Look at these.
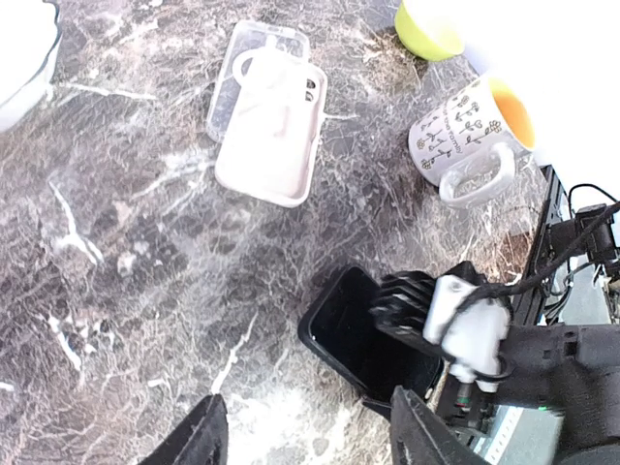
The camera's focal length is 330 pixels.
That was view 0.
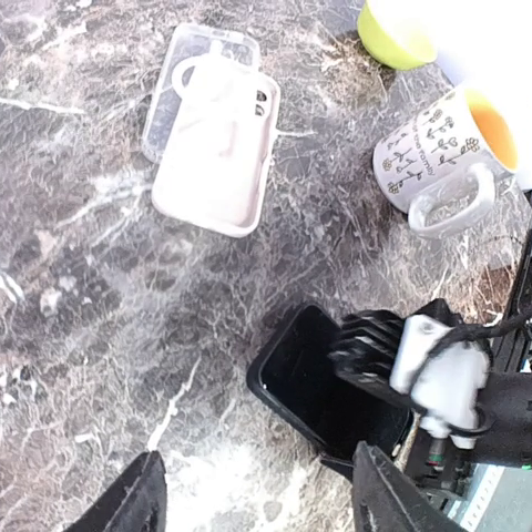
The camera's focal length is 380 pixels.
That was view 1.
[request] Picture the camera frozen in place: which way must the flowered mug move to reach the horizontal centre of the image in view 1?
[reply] left
